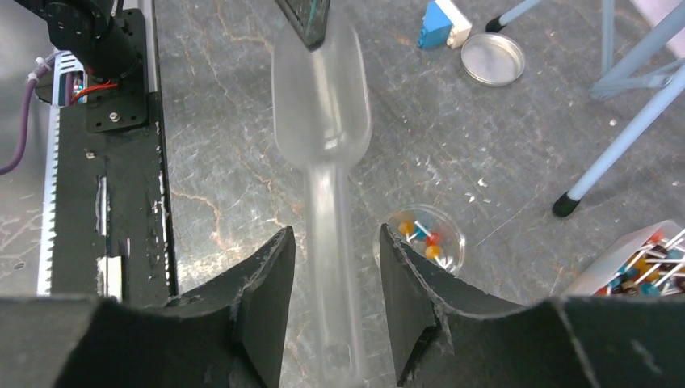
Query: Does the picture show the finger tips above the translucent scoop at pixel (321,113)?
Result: no
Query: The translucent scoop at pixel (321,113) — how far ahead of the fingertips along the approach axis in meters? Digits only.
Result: 0.098
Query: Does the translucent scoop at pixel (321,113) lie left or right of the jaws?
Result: left
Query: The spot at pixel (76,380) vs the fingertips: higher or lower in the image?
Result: lower
